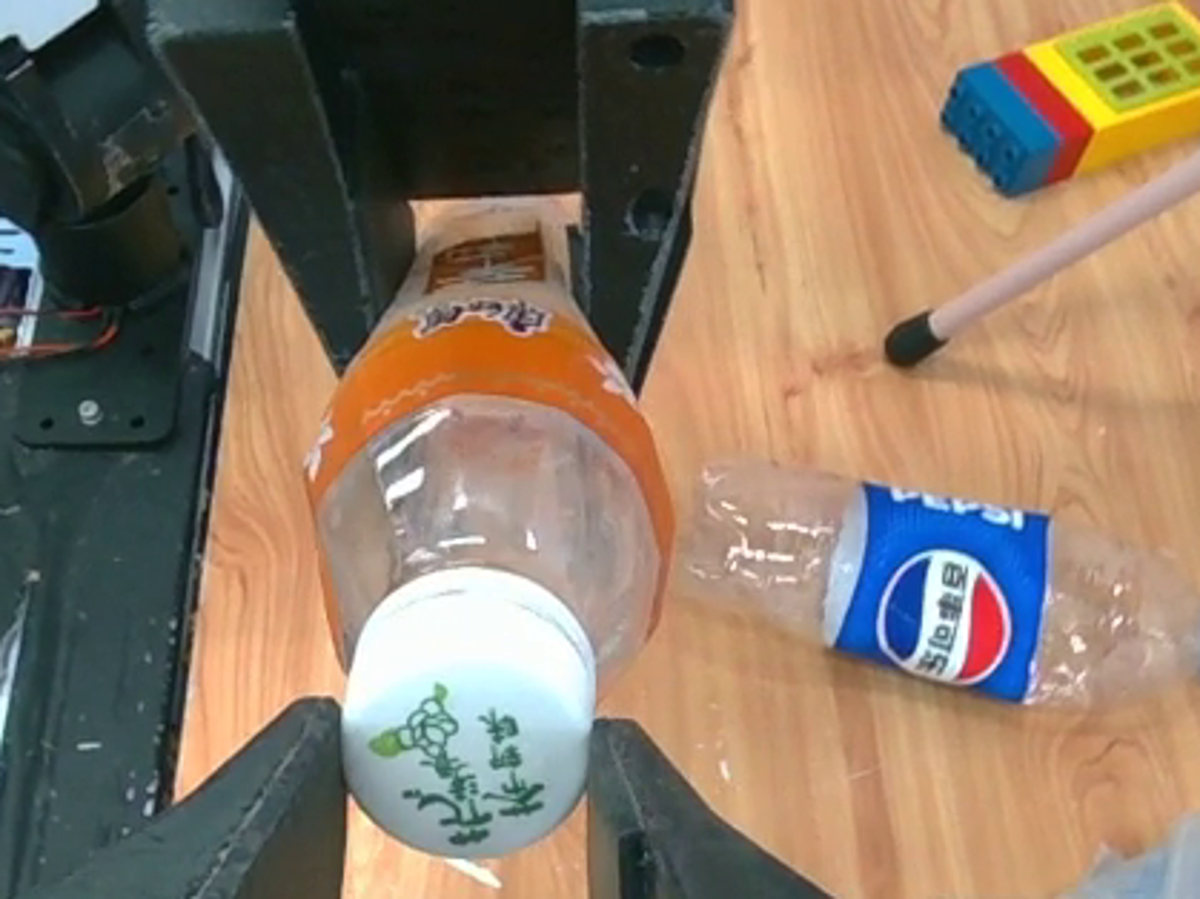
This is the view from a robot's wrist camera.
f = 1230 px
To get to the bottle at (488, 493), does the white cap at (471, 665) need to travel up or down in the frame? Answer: Up.
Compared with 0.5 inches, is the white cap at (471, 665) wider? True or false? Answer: True.
